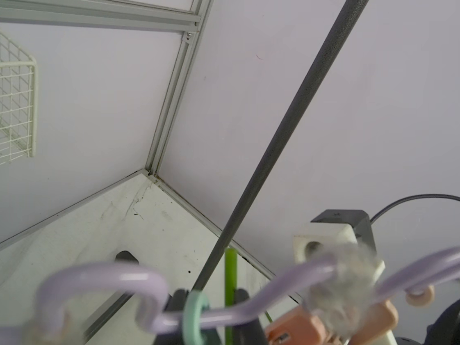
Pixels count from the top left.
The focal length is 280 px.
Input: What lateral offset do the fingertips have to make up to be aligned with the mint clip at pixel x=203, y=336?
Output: left: 0.3 cm
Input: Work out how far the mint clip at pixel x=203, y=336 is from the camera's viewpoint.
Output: 7.2 cm
